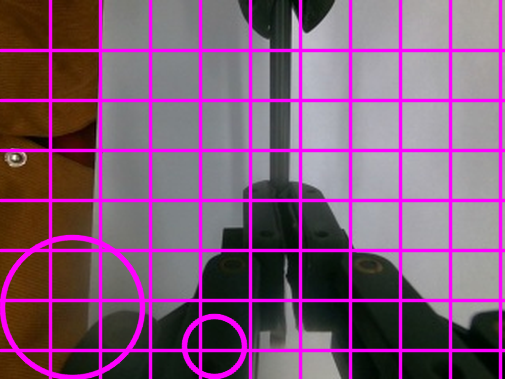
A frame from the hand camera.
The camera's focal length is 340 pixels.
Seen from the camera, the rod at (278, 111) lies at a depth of 9cm.
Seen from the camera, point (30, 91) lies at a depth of 20cm.
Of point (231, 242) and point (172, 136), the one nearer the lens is point (231, 242).
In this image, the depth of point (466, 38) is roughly 15cm.
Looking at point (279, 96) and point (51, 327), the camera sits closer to point (279, 96).
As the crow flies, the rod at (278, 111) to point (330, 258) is 4cm.
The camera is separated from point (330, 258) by 7cm.
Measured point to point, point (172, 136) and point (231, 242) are 9cm apart.
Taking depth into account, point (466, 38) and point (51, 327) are 26cm apart.
